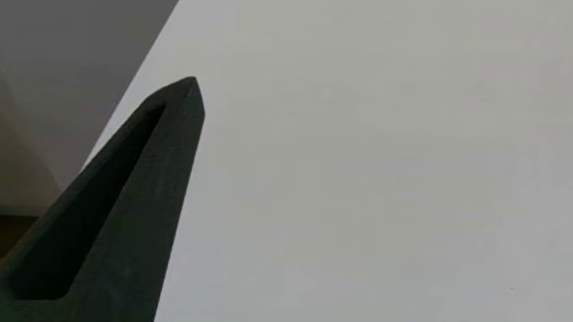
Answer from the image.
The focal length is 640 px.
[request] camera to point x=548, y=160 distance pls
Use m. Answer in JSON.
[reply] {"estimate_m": 0.384}
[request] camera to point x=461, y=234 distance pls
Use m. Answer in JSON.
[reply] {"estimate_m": 0.353}
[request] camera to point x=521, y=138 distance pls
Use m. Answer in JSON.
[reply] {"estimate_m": 0.401}
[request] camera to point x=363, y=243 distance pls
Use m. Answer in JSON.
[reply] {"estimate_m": 0.355}
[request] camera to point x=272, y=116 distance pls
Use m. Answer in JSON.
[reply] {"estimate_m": 0.440}
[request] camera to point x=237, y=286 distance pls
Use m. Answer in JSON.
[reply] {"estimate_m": 0.347}
